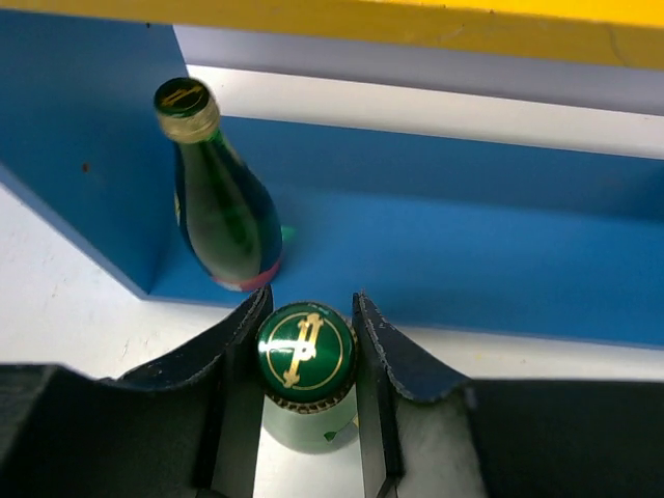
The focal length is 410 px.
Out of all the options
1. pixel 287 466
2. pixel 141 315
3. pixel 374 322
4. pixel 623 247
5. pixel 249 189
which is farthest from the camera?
pixel 623 247

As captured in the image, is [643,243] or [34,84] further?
[643,243]

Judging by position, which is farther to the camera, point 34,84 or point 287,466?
point 34,84

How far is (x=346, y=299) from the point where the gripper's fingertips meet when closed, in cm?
19.1

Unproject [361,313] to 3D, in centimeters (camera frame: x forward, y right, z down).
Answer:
(12.5, 1.0, 1.9)

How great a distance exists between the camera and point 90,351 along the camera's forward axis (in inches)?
12.70

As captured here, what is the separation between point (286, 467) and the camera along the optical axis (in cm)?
7.0

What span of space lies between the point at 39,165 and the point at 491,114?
0.41m

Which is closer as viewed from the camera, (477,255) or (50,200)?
(50,200)

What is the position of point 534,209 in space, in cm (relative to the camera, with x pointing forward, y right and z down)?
(38.2, 19.3, -4.0)

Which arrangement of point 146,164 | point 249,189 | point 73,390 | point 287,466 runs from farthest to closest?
point 146,164, point 249,189, point 287,466, point 73,390

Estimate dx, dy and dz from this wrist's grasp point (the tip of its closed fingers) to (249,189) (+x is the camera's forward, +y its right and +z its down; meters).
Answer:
(0.092, -0.042, -0.055)

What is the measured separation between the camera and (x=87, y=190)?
0.23 meters

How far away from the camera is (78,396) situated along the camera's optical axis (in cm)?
3.4

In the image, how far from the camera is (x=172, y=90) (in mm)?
181

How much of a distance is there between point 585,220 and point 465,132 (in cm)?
14.4

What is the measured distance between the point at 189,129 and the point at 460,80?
34.2cm

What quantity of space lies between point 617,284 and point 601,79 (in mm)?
215

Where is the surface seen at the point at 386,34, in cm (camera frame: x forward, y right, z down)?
(10.2, 1.4, -5.5)

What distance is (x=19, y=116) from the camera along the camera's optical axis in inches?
7.07

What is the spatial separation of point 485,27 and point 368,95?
358 mm

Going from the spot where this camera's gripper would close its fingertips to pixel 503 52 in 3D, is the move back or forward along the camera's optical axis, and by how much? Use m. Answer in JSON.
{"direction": "back", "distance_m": 0.048}

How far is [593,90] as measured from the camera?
422 millimetres

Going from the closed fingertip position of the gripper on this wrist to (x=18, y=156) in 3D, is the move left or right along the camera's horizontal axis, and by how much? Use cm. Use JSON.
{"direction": "left", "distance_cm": 13.5}

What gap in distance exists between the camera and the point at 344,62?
42.7cm

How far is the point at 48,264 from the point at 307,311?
1.114 feet

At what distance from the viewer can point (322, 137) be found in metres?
0.41
